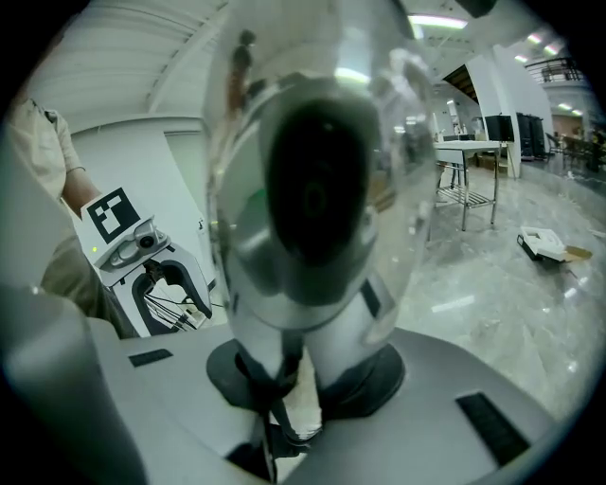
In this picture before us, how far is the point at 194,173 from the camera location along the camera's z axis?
192.8 centimetres

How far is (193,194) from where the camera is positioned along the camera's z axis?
1889 millimetres

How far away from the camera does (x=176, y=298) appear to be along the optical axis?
134.7 centimetres

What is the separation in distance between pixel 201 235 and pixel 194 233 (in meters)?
0.104

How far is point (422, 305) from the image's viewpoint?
680 mm

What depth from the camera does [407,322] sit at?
648mm

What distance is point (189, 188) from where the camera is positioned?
1.838 meters

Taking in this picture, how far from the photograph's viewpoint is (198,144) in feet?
6.581

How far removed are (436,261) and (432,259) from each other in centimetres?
4.9

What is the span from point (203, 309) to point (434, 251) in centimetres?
146.2

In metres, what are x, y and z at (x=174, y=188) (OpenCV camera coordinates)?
(-1.769, -0.743, 1.510)

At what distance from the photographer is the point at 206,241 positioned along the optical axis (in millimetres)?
1908

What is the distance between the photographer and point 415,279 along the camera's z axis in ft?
2.785

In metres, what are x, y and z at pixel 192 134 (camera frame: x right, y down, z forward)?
(-2.042, -1.975, 1.878)

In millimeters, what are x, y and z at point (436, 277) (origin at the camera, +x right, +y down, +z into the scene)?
(926, 245, 777)

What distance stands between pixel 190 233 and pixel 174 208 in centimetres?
40.0
